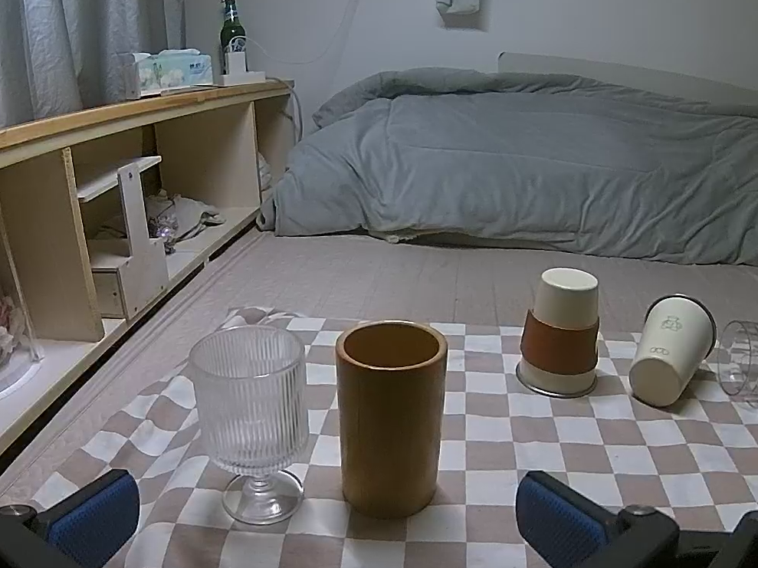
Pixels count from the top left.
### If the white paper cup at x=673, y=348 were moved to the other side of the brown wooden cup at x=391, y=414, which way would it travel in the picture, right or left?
left

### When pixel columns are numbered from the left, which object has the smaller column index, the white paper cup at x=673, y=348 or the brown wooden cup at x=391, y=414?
the brown wooden cup

